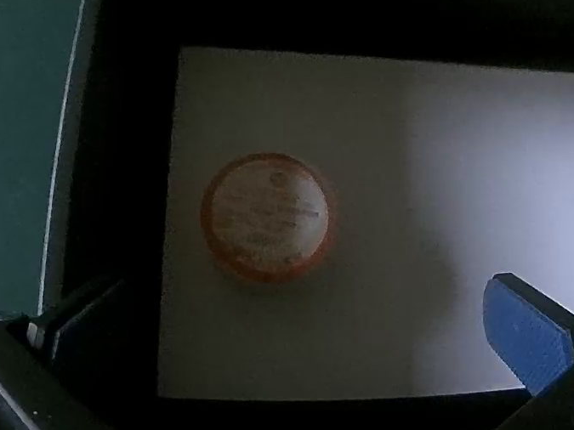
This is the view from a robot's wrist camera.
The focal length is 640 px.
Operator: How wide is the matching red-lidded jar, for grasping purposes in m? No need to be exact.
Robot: roughly 0.04 metres
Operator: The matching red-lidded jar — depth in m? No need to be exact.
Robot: roughly 0.18 metres
